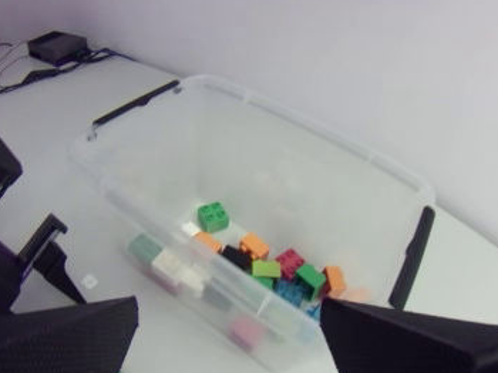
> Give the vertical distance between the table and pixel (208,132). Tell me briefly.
Its height is 0.116 metres.
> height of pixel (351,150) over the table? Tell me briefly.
It's 0.170 metres up.
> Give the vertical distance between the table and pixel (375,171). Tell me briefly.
It's 0.163 metres up.
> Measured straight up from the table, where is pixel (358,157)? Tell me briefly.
It's 0.167 metres up.
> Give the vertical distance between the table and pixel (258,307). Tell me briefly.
It's 0.171 metres up.
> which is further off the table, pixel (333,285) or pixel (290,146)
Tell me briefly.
It's pixel (290,146).
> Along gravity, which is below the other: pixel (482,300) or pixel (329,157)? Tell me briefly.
Pixel (482,300) is lower.
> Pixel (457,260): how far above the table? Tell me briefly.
Its height is 0.000 metres.
